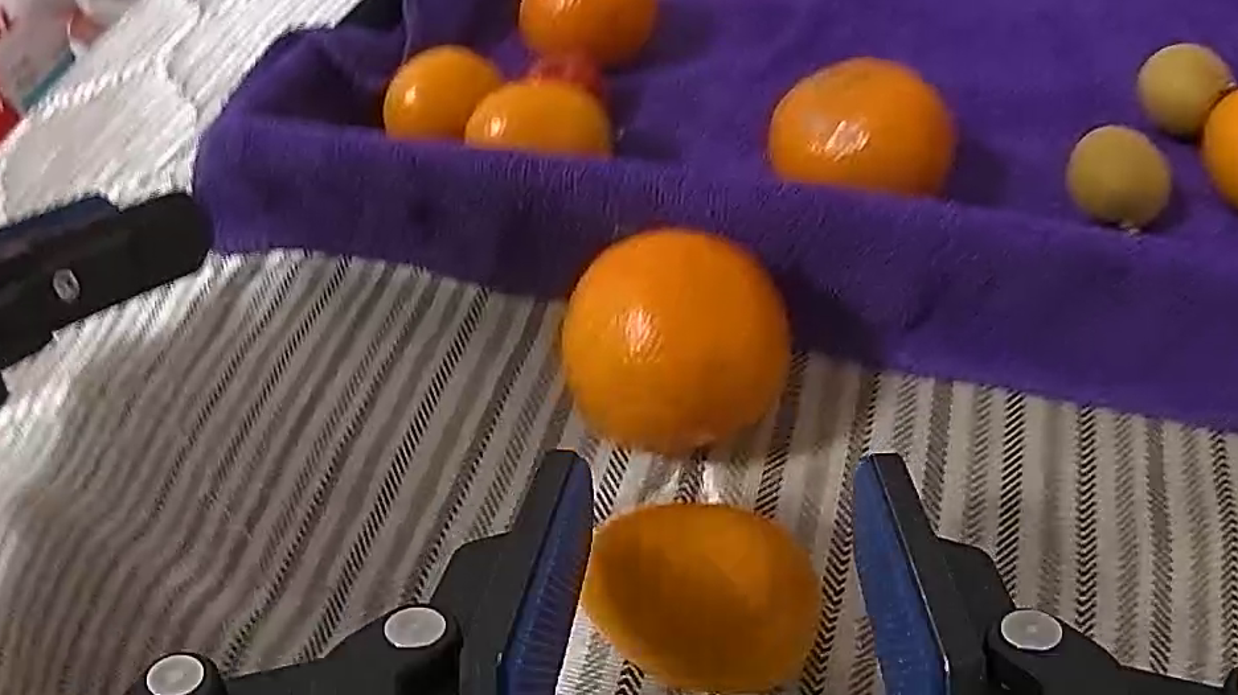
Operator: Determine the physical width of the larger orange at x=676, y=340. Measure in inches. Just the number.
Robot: 1.6
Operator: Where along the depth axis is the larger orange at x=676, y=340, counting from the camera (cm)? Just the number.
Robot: 13.7
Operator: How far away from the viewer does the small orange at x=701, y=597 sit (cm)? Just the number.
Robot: 11.5
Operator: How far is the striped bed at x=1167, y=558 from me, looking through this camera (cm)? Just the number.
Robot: 13.4
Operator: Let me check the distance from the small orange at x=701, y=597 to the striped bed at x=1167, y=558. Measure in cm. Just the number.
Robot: 9.1
